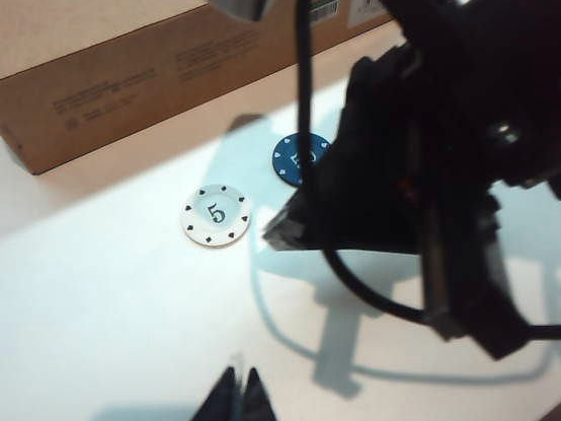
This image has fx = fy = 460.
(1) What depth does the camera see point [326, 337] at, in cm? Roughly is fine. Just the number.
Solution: 22
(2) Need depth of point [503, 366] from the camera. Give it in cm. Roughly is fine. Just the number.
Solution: 22
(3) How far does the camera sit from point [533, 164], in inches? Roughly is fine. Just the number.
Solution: 5
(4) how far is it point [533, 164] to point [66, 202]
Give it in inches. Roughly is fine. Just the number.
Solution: 9
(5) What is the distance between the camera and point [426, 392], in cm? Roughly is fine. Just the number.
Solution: 21
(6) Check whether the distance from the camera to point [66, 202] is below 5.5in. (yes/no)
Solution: no
